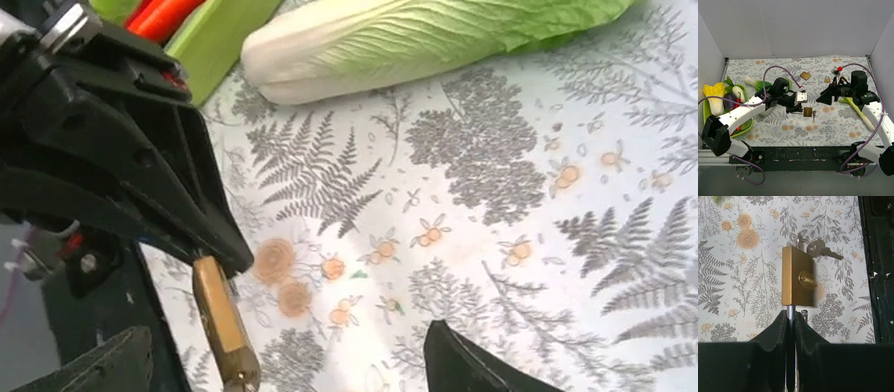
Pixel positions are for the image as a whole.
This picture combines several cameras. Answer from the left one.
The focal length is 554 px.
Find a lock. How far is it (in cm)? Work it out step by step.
Pixel: (218, 318)
Opposite edges: (209, 346), (245, 334)
Size in pixels = √((245 − 209)² + (346 − 334)²) = 38 px
True size ≈ 1.5 cm
Distance = focal length × true size ÷ size in pixels = 554 × 1.5 ÷ 38 = 21.9 cm
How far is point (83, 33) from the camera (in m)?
0.174
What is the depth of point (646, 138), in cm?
34.3
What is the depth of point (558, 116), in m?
0.376
